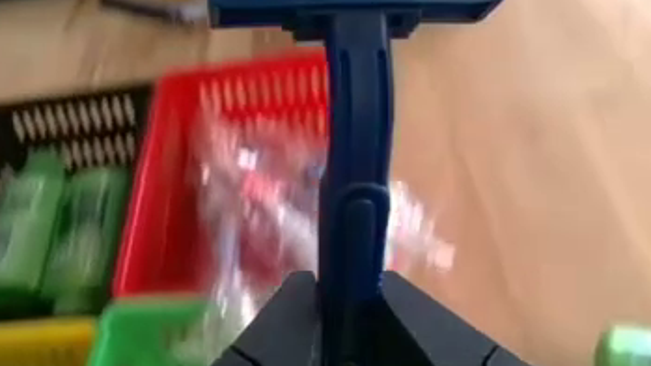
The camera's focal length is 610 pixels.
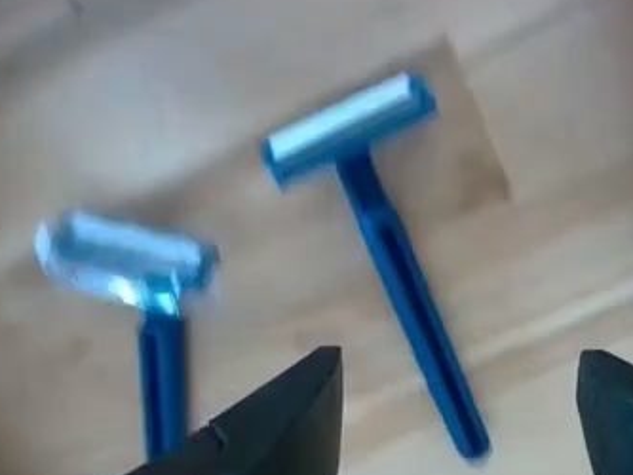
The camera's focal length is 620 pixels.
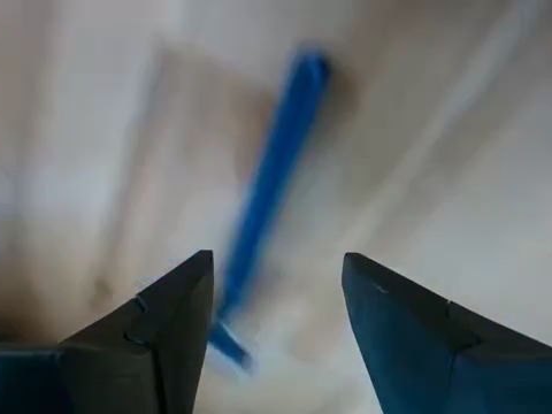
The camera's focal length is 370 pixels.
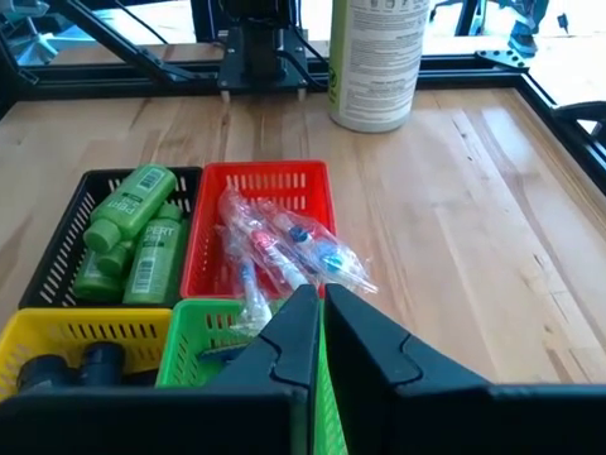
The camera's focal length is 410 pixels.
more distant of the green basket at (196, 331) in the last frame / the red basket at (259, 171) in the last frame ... the red basket
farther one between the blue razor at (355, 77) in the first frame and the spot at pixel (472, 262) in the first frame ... the spot at pixel (472, 262) in the first frame
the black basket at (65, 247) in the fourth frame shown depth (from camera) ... 31.7 centimetres
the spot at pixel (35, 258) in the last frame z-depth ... 36.3 centimetres
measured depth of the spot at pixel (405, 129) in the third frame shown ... 12.3 centimetres
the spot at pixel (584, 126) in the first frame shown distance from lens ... 34.1 centimetres
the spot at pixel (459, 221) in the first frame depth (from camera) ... 30.5 centimetres
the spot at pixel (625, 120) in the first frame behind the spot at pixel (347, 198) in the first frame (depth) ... 26.1 centimetres
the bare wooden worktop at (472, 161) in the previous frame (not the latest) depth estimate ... 12.7 centimetres
